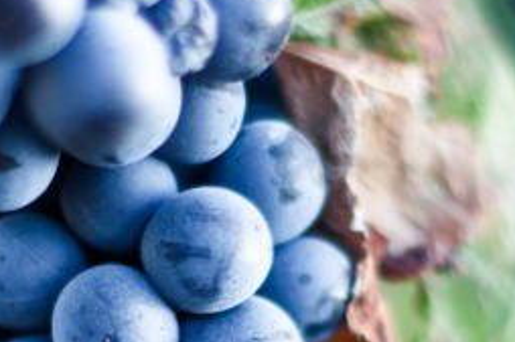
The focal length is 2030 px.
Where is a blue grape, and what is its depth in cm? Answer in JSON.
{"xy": [106, 90], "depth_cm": 17.2}
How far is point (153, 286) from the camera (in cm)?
18.7
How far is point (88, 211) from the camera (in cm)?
18.7
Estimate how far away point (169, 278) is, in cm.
18.5
